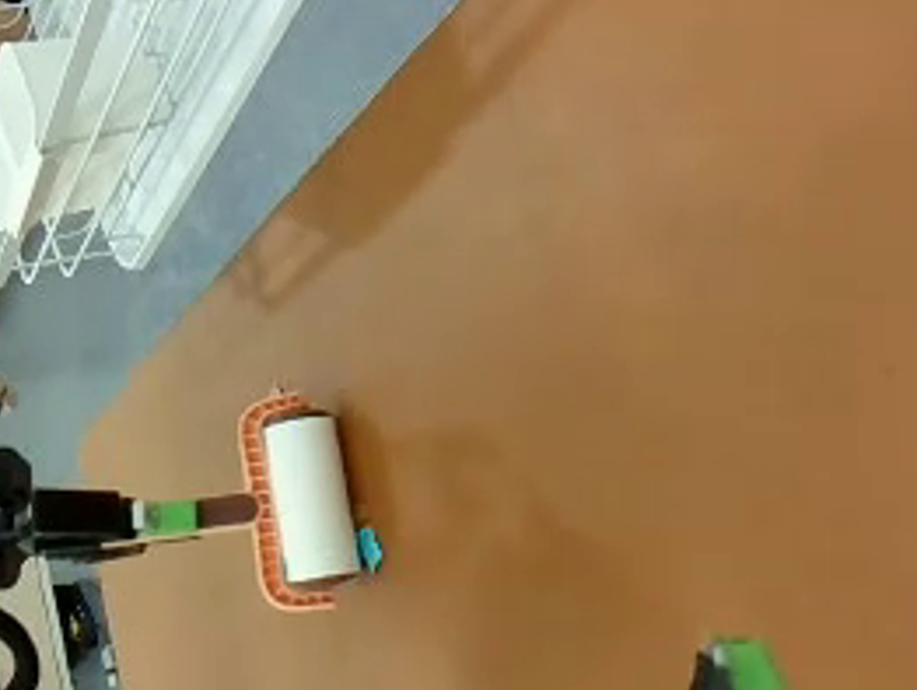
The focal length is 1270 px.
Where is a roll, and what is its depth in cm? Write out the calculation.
Position in the image: (302, 446)
Edges: (299, 420), (324, 586)
Apparent size = sqrt((324 - 299)^2 + (586 - 420)^2) = 168 px
Real size: about 10.6 cm
Depth = focal length * real size / apparent size = 1270 * 10.6 / 168 = 80.1 cm
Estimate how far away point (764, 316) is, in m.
0.496
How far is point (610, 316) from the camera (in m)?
0.588
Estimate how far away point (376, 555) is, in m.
0.804
